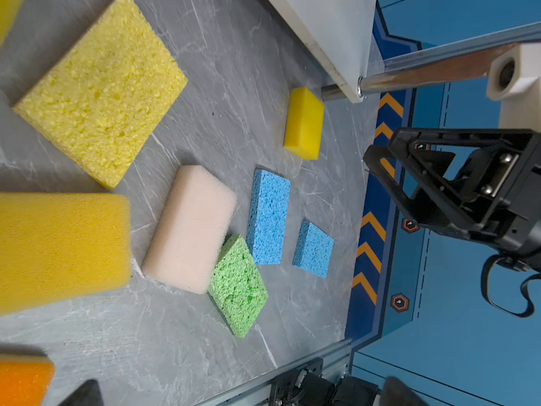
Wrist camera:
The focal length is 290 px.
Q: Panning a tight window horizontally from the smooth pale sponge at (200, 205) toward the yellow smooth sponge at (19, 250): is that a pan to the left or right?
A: Left.
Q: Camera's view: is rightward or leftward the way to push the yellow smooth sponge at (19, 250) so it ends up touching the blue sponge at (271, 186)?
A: Rightward.
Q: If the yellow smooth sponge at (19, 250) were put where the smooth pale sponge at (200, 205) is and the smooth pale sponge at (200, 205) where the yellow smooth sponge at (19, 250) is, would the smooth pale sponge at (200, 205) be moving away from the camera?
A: No.
